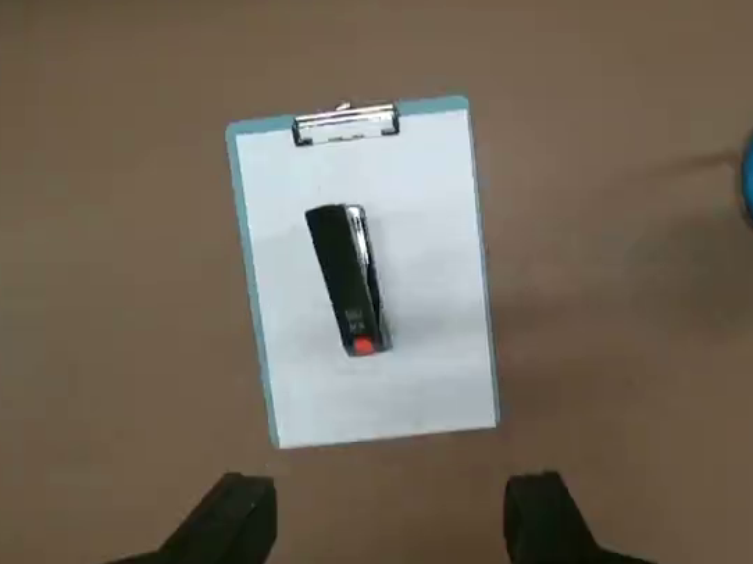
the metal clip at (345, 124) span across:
0.032 m
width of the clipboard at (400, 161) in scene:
0.221 m
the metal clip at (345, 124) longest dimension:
0.096 m
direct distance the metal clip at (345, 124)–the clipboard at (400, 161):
0.059 m
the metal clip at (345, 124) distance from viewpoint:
0.478 m
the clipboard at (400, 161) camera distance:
0.483 m
